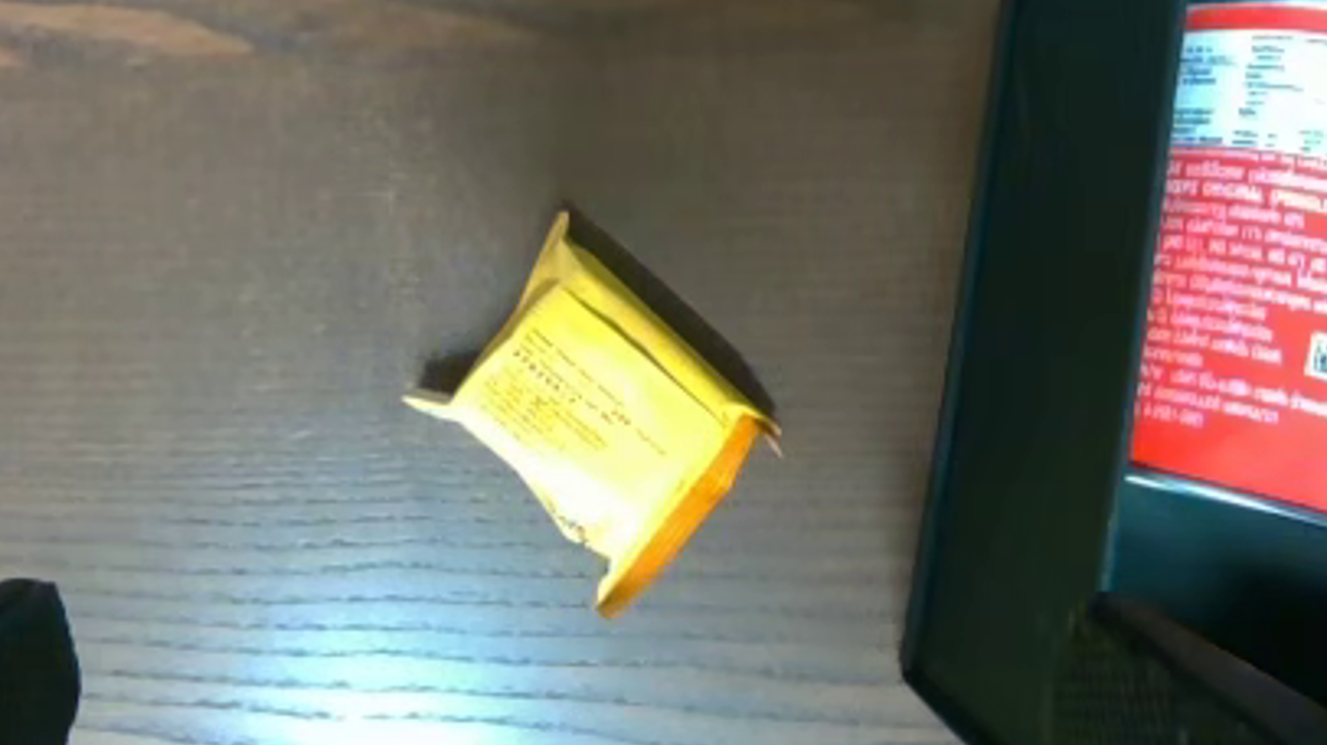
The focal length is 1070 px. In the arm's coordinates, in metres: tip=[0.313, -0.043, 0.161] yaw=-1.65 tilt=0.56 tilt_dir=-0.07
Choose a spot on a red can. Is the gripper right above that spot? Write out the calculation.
Red can: at (1325, 70)
Spot straight below the gripper: (553, 483)
Offset right in the image ≈ 0.148 m
Offset up in the image ≈ 0.083 m
Image right, in the arm's axes = (cos(yaw), sin(yaw)) = (cos(-1.65), sin(-1.65)) = (-0.079, -0.997)
Image up, in the arm's axes = (-sin(yaw), cos(yaw)) = (0.997, -0.079)
Move = offset right × image right + offset up × image up = 0.148 × (-0.079, -0.997) + 0.083 × (0.997, -0.079) = (0.071, -0.154) m
Target = tip + move = (0.313, -0.043) + (0.071, -0.154) = (0.384, -0.197) m
Distance to move = √(0.071² + (-0.154)²) = 0.170 m
Lined up (within 0.02 m)? 0.170 ≥ 0.02, so no
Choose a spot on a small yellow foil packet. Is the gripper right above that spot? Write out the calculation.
Small yellow foil packet: at (593, 400)
Spot straight below the gripper: (553, 483)
Offset right in the image ≈ 0.010 m
Offset up in the image ≈ 0.018 m
Image right, in the arm's axes = (cos(yaw), sin(yaw)) = (cos(-1.65), sin(-1.65)) = (-0.079, -0.997)
Image up, in the arm's axes = (-sin(yaw), cos(yaw)) = (0.997, -0.079)
Move = offset right × image right + offset up × image up = 0.010 × (-0.079, -0.997) + 0.018 × (0.997, -0.079) = (0.017, -0.011) m
Target = tip + move = (0.313, -0.043) + (0.017, -0.011) = (0.330, -0.054) m
Distance to move = √(0.017² + (-0.011)²) = 0.02025 m
Lined up (within 0.02 m)? 0.02025 ≥ 0.02, so no
